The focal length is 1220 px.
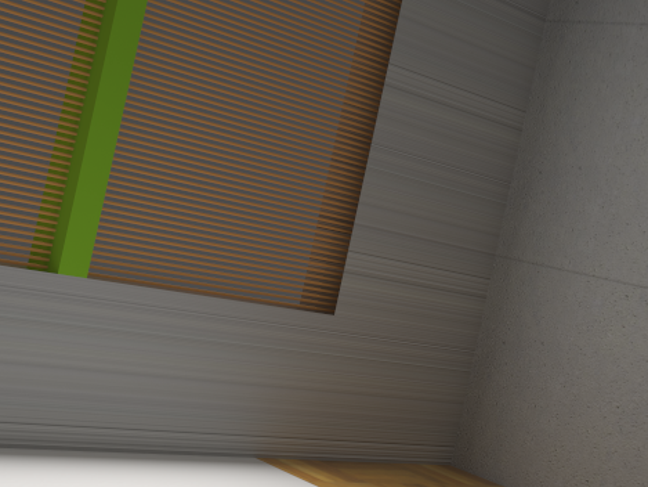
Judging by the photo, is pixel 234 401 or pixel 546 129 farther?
pixel 546 129

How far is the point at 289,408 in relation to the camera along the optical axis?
18.0 feet

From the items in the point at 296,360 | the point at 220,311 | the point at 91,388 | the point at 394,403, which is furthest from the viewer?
the point at 394,403

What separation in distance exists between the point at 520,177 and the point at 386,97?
106 cm

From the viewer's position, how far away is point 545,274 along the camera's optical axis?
6164mm

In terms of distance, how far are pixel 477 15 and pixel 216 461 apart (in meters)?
2.47

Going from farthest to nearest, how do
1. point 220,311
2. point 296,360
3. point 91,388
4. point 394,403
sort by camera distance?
point 394,403 > point 296,360 > point 220,311 > point 91,388

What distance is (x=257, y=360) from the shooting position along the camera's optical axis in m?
5.30

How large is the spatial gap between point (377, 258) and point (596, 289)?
106cm

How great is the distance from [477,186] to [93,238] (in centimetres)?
230

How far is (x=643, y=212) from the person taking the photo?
5.86 meters

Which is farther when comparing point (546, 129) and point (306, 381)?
point (546, 129)

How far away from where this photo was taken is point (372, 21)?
19.0ft

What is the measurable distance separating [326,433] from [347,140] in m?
1.34

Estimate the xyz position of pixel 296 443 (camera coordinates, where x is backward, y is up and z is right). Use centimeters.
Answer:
(-556, -89, -13)

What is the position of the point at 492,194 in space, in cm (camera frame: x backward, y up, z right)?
(-628, 25, 84)

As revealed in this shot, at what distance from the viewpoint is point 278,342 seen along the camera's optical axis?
212 inches

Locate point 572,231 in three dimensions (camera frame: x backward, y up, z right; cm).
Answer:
(-609, 6, 119)

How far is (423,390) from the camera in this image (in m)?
6.14

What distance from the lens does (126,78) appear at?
4.56 metres

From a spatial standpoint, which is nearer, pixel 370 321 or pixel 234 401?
pixel 234 401

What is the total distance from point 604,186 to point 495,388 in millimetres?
1133

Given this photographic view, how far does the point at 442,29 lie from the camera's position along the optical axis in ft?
19.0
